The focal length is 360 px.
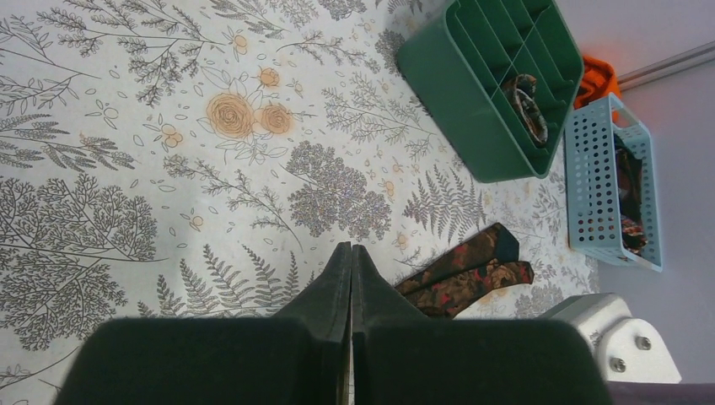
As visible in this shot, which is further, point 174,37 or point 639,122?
point 639,122

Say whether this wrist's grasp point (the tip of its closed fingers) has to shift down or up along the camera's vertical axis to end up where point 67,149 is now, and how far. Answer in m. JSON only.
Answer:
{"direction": "up", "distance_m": 0.055}

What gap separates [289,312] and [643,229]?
0.856 meters

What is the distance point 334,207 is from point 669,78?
2.700 ft

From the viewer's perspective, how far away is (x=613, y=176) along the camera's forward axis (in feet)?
1.977

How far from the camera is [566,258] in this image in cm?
62.5

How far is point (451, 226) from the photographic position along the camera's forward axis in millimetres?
452

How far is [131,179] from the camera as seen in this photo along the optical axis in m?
0.251

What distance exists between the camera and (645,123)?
762 mm

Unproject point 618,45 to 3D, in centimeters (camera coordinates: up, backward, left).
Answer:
(31.6, -70.7, -51.1)

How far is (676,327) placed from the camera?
0.648 m

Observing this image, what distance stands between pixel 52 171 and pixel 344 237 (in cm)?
22.5

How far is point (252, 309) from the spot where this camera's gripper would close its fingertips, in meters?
0.174

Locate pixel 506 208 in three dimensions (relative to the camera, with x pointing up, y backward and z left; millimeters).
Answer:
(-4, -534, -217)

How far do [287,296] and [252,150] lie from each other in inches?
5.03

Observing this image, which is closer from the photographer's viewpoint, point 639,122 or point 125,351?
point 125,351

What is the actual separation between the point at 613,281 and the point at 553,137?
1.427ft

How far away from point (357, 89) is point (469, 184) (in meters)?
0.202

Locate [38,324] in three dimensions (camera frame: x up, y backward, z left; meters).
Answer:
(-0.069, -0.211, 0.189)

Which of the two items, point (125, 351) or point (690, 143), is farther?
point (690, 143)

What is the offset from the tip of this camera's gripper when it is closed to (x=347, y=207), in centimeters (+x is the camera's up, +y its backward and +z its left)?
(1.8, -21.1, 0.9)

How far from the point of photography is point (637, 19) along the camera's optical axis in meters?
0.643

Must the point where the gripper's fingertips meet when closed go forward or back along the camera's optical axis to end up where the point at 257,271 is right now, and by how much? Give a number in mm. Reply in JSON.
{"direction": "forward", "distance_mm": 146}

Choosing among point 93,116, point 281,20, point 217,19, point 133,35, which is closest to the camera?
point 93,116

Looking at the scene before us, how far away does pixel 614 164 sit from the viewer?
607 millimetres

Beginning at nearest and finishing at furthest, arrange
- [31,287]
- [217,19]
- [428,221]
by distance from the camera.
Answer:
[31,287]
[217,19]
[428,221]

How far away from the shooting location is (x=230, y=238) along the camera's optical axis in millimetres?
286
